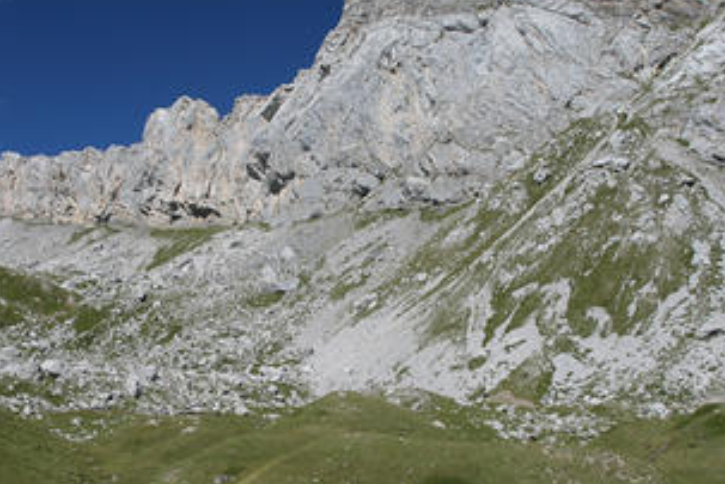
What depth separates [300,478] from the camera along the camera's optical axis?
221 ft

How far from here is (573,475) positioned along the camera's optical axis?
218 ft

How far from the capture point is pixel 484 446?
238 ft

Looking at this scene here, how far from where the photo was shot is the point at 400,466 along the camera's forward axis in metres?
69.6

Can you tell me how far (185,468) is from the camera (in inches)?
3034

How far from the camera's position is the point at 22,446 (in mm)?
71832

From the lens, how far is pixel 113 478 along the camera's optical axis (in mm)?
76420

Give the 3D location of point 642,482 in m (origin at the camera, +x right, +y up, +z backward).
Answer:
(22.96, -20.19, -66.56)

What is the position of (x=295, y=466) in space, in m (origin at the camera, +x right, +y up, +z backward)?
(-6.42, -20.50, -69.16)

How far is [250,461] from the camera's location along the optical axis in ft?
252

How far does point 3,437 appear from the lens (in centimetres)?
7090

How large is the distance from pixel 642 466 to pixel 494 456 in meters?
12.7

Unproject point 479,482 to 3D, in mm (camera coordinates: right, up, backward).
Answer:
(9668, -20703, -66744)
